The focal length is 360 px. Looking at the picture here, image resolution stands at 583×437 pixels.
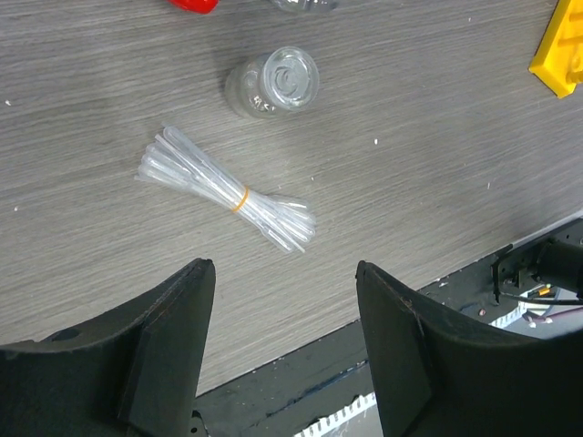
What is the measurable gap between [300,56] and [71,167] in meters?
0.18

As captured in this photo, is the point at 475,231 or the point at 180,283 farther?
the point at 475,231

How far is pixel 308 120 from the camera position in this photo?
0.33 metres

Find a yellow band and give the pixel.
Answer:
(243, 198)

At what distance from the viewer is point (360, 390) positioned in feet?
1.41

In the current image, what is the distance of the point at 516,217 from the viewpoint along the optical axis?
0.48m

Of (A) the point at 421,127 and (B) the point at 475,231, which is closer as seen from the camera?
(A) the point at 421,127

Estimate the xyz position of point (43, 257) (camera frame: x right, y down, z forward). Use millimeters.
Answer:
(-188, 28, 267)

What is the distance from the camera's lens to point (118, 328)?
2.97 inches

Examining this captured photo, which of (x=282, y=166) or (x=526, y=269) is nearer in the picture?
(x=282, y=166)

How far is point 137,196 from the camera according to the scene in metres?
0.28

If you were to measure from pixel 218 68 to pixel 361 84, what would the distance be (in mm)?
139

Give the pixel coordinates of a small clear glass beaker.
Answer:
(273, 82)

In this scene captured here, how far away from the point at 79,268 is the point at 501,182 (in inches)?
18.88

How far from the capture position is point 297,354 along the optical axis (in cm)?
38.2

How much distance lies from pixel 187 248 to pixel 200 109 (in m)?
0.12

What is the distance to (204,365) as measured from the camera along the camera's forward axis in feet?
1.12

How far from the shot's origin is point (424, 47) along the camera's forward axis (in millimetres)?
365

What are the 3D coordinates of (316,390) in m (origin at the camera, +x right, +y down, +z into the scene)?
(0.027, 0.192, 0.403)
